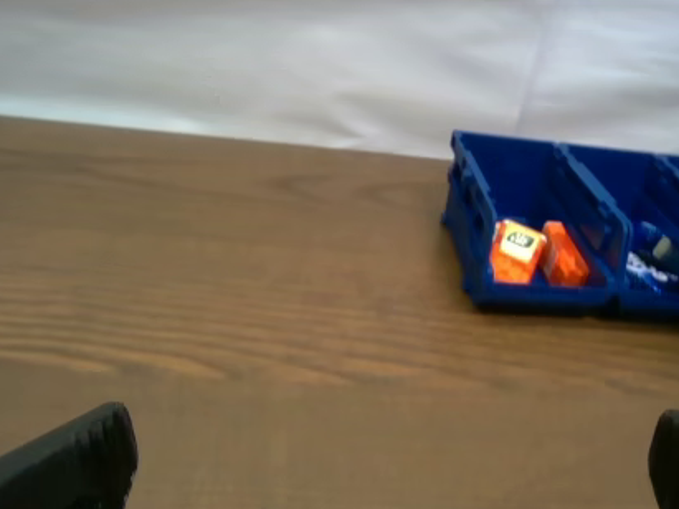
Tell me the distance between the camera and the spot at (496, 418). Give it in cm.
I'd estimate 30.8 cm.
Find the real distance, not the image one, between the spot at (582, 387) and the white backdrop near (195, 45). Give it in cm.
Estimated: 47.6 cm.
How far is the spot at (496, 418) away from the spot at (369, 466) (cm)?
~8.3 cm
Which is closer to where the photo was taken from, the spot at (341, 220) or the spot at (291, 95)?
The spot at (341, 220) is the nearer one.
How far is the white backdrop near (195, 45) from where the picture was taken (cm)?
55.1 cm, roughly.
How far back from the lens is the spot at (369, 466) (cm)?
Somewhere near 27.8 cm.
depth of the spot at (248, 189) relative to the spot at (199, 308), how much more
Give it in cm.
Roughly 14.3 cm farther from the camera.
